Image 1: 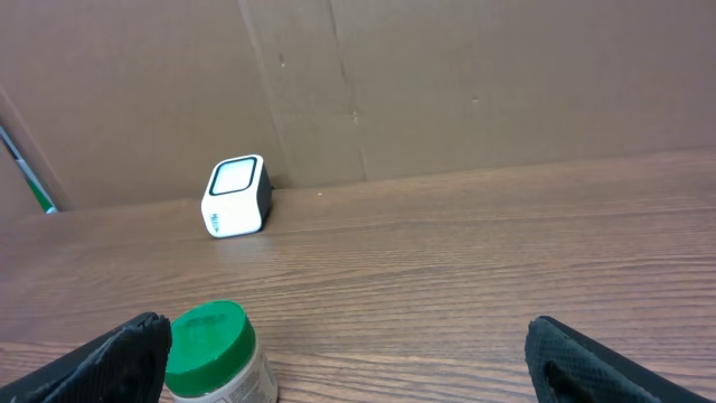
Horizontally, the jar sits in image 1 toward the left.
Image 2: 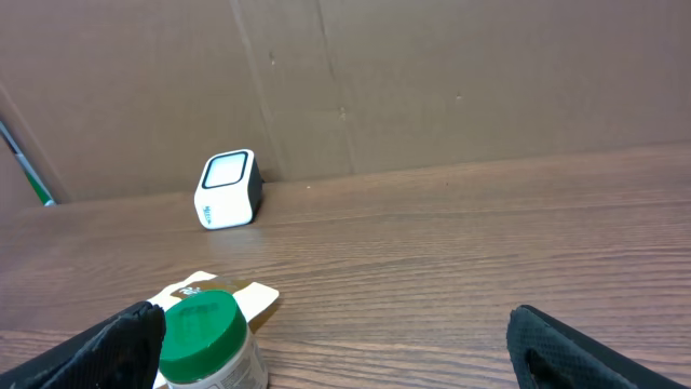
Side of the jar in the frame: left.
